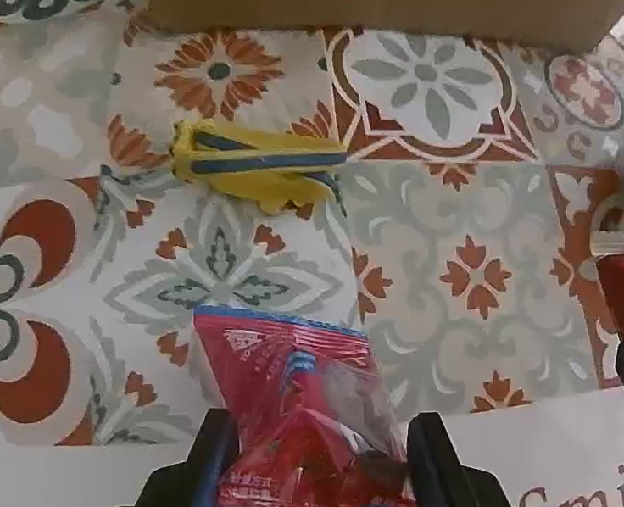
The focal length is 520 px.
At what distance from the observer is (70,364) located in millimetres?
160

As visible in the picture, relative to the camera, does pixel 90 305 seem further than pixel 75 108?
No

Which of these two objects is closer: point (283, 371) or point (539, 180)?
point (283, 371)

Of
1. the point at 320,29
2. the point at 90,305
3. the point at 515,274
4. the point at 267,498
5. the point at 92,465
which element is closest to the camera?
the point at 267,498

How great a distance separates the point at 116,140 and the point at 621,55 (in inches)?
11.12

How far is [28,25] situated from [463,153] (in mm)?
220

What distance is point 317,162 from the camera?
0.570 ft

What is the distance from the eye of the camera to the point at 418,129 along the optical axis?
0.699ft

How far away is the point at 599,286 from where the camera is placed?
7.66 inches

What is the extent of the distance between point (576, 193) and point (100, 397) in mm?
210

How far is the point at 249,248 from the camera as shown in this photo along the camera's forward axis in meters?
0.184

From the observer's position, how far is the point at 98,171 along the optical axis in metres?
0.190

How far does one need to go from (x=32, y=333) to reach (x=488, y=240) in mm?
174

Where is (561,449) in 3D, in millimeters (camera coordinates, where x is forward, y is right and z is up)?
(166, 92, -71)

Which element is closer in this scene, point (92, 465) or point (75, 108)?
point (92, 465)

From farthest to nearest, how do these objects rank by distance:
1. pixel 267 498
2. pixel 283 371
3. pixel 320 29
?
1. pixel 320 29
2. pixel 283 371
3. pixel 267 498

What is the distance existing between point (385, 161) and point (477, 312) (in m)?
0.069

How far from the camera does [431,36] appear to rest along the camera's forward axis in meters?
0.239

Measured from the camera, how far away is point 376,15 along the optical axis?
0.222 meters

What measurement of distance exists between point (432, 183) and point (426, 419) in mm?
116

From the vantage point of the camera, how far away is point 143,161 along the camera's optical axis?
0.633 feet

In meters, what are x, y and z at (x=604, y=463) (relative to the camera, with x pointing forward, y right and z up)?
(0.166, 0.113, -0.079)

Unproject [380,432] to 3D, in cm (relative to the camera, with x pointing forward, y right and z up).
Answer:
(11.5, 1.6, -4.1)
